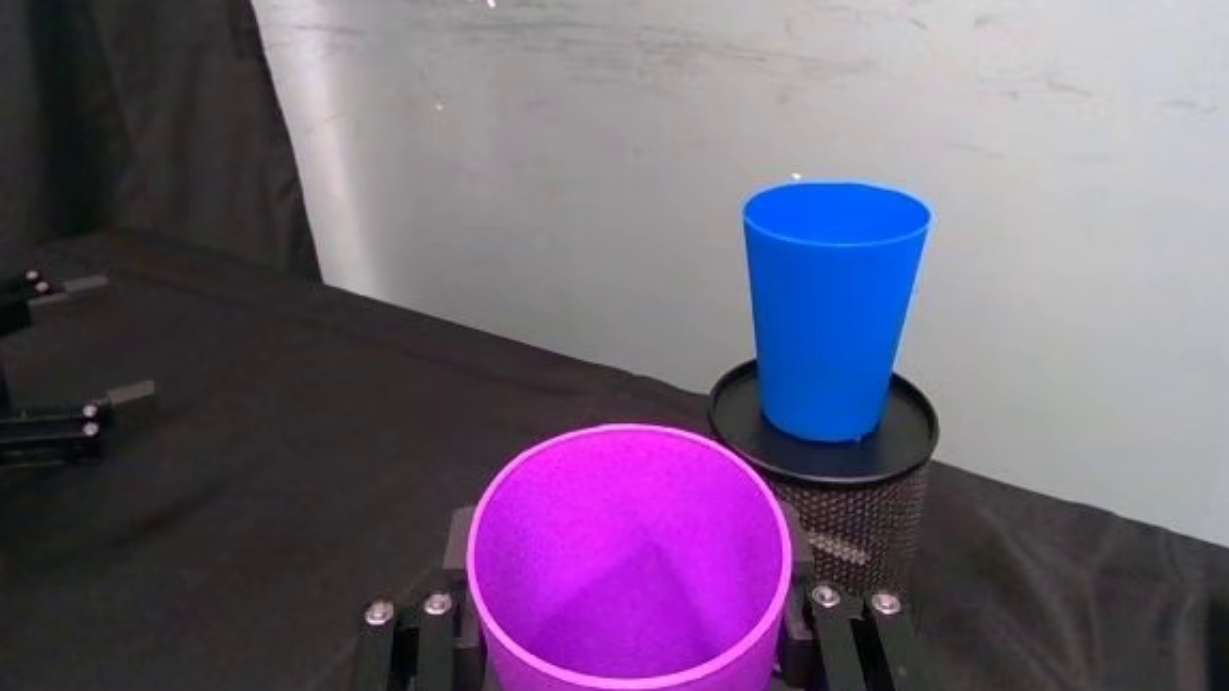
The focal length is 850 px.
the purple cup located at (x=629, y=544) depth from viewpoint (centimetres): 16.6
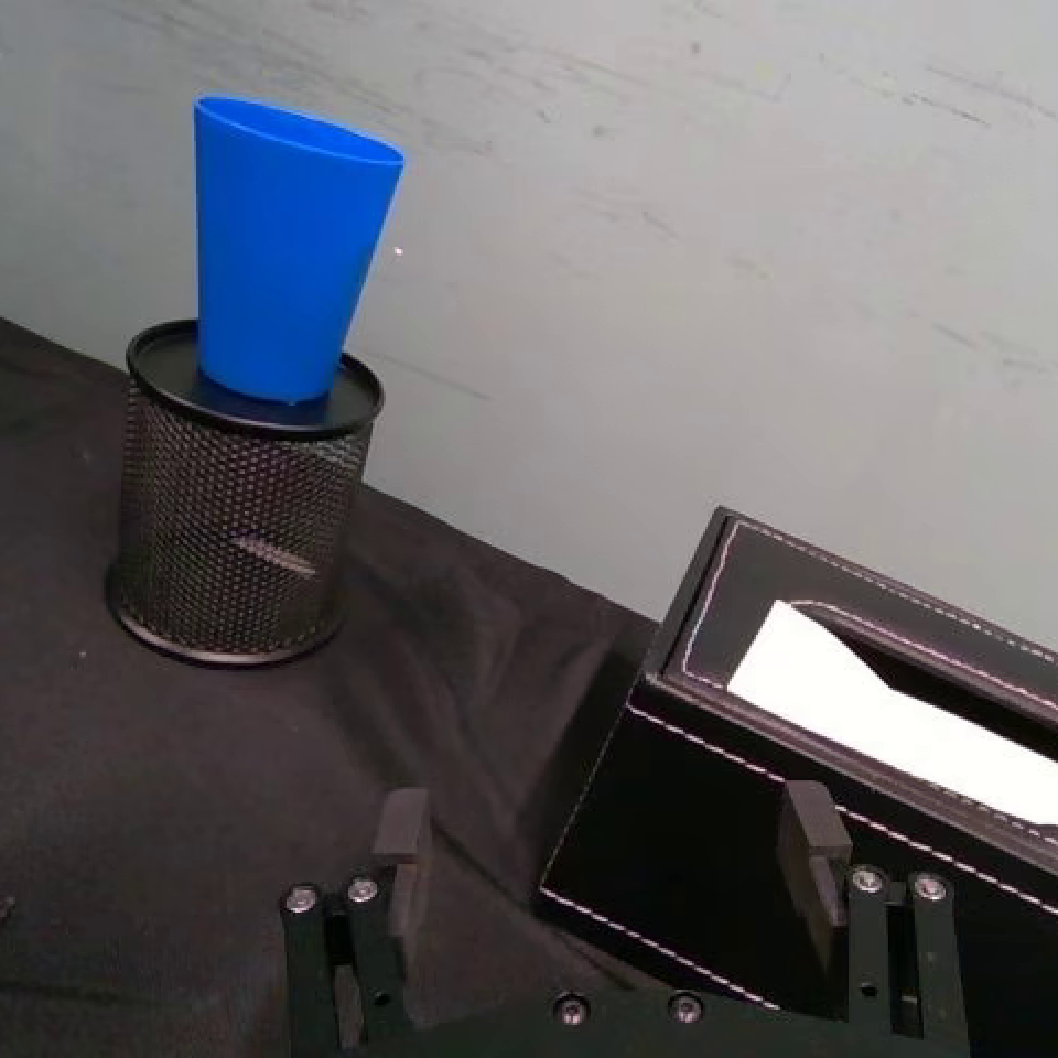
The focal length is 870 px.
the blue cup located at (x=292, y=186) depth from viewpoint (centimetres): 24.3
